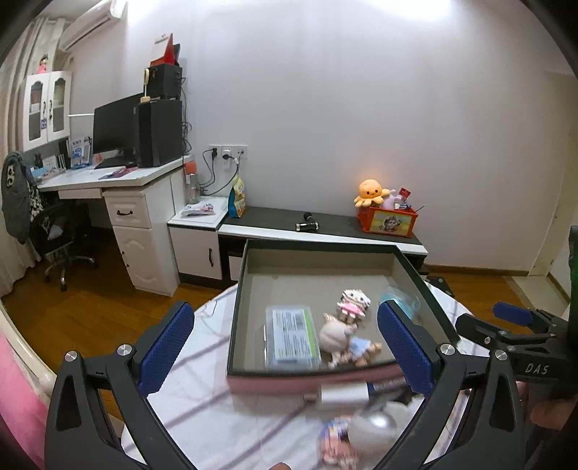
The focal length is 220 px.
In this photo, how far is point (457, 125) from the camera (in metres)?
1.010

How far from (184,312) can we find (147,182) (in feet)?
3.302

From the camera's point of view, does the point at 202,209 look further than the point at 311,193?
No

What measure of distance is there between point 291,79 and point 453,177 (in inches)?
49.47

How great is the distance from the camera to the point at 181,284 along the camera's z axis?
4.240 ft

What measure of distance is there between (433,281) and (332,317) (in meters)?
1.651

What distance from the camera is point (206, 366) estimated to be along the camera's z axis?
21.8 centimetres

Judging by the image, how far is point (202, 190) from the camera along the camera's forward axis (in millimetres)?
1381

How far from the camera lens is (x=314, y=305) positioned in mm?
320

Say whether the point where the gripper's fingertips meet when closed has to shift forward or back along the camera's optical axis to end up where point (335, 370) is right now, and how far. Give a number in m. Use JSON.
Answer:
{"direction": "forward", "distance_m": 0.047}

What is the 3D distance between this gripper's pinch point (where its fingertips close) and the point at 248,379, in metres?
0.110

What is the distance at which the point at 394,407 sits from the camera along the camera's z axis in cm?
17.5

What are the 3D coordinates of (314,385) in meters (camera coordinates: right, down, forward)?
(0.031, 0.147, 0.185)

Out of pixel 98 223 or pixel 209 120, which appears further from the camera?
pixel 98 223

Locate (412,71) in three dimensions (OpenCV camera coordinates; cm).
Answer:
(78.6, -102.1, 90.3)

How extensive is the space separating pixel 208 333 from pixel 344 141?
4.074ft

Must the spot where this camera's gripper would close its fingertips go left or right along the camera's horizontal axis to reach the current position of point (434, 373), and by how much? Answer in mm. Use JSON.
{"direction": "right", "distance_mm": 53}

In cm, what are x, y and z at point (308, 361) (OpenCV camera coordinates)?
(2.6, 13.0, 20.8)

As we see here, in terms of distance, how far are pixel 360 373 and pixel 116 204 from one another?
118.4 centimetres

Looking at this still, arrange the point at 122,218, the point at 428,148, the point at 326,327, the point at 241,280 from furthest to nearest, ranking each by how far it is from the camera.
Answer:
the point at 428,148 > the point at 122,218 > the point at 241,280 > the point at 326,327

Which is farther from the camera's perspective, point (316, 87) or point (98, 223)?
point (98, 223)

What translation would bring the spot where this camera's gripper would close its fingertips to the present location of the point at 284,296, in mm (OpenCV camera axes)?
(2, 55, 202)

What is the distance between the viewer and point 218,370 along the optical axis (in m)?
0.216

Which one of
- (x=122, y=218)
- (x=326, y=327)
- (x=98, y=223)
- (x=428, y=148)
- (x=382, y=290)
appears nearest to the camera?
(x=326, y=327)

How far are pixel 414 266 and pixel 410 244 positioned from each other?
13.3 cm

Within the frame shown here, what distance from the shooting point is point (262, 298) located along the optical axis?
1.071ft

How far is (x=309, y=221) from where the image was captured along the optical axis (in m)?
1.218
